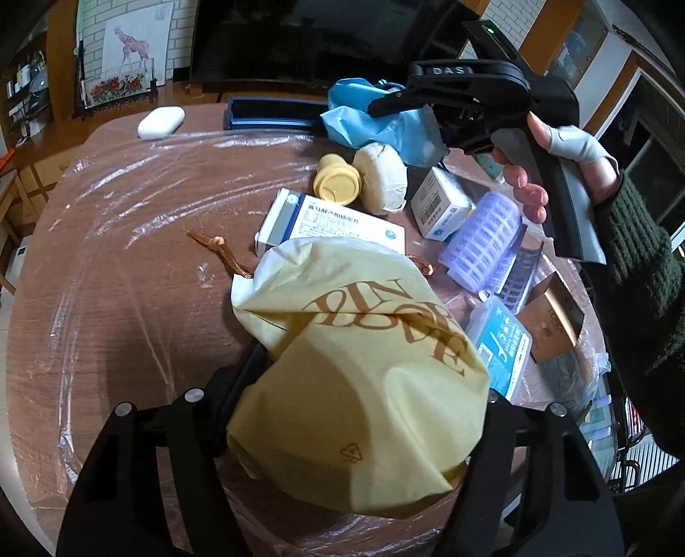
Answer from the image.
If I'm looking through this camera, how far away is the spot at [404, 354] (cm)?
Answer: It's about 7.0 cm away.
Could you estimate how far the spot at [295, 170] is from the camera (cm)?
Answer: About 21.5 cm from the camera.
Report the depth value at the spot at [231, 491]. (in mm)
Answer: That's 88 mm.
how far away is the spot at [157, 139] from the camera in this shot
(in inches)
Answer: Roughly 7.5 in.
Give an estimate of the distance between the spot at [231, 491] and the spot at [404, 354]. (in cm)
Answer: I'd say 10.9 cm.
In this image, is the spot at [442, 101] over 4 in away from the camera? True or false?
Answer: true
